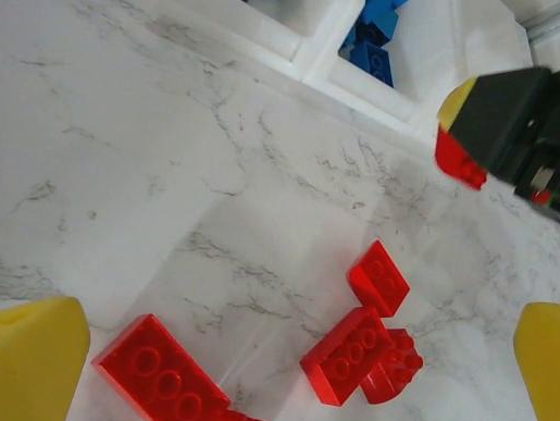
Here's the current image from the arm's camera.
Report the depth value at the spot at pixel (462, 213). Round it. 17 inches
The spot at pixel (36, 420) — depth? Round it. 3 inches
Does the spot at pixel (57, 308) or the spot at pixel (366, 16) sit farther from the camera? the spot at pixel (366, 16)
Who's closer to the camera, the spot at pixel (448, 392) or the spot at pixel (79, 314)? the spot at pixel (79, 314)
What's the camera depth reading for the spot at pixel (147, 94)? Round it. 10 inches
Using depth, how far is the spot at pixel (57, 308) from the spot at pixel (366, 16)? Round it. 14 inches
